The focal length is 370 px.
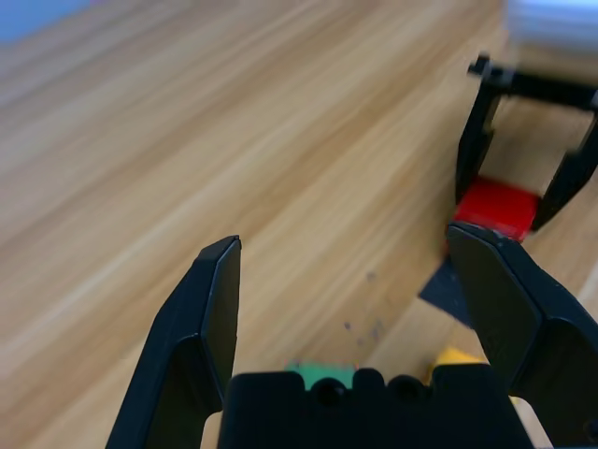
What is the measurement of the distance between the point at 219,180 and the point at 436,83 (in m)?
0.257

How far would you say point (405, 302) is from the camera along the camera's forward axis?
10.00 inches

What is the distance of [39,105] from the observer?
0.539m

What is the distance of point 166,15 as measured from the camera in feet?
2.137

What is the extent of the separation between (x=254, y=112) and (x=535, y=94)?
0.294 meters

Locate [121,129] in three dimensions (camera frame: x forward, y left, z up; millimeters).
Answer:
(459, 223, 119)

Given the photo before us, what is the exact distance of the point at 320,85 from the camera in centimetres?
44.1

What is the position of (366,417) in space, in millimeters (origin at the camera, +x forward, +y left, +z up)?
(56, -10, -29)

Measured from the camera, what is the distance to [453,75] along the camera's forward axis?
406 millimetres

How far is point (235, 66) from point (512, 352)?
50.1 cm

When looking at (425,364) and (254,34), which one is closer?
(425,364)

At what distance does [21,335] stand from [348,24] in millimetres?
516

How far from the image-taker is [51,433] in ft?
0.780

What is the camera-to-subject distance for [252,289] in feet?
0.928

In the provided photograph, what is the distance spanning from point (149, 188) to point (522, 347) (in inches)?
14.58

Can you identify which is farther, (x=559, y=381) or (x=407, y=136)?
(x=407, y=136)

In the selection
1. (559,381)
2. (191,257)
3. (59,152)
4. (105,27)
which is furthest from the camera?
(105,27)

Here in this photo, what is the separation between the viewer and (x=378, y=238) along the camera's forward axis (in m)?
0.291

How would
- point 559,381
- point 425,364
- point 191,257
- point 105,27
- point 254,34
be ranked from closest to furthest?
point 559,381 < point 425,364 < point 191,257 < point 254,34 < point 105,27

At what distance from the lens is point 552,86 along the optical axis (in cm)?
20.9

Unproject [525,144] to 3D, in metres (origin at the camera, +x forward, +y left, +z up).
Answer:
(0.326, -0.201, 0.071)

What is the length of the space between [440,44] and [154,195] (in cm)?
37.6

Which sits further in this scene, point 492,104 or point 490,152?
point 490,152
